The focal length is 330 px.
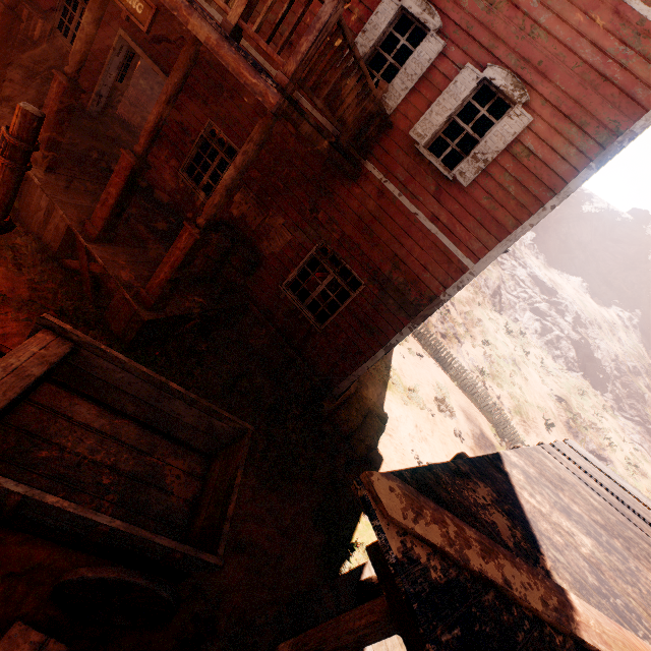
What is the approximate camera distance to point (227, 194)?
4703 mm

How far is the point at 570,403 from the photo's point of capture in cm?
2739

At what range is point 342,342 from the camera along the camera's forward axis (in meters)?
7.26

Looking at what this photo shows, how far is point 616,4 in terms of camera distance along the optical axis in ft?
15.7

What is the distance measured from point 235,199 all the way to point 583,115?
6717 millimetres

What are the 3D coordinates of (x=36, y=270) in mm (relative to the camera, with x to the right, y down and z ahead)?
(-5057, -969, 5688)

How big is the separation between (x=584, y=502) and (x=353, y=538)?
409 cm

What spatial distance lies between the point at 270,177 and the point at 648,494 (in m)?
33.0

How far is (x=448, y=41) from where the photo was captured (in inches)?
223

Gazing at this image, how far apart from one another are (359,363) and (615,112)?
595cm

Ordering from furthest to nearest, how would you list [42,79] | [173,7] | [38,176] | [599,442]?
[599,442]
[42,79]
[38,176]
[173,7]

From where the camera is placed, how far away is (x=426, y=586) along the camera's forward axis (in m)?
1.51

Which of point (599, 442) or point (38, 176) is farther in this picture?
point (599, 442)

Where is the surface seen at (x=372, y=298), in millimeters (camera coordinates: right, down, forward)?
(996, -568, 6855)

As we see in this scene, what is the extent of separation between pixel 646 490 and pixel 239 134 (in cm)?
3405

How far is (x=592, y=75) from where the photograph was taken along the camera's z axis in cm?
502

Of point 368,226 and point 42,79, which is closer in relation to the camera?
point 368,226

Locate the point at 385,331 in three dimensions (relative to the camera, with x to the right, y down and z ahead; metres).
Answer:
(1.25, 0.12, 6.86)

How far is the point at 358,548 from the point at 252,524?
2.30 meters

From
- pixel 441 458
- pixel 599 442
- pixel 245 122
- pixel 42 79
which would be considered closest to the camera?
pixel 245 122

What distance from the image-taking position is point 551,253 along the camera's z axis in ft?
159

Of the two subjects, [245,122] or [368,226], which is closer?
[368,226]

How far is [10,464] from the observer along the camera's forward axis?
9.82ft
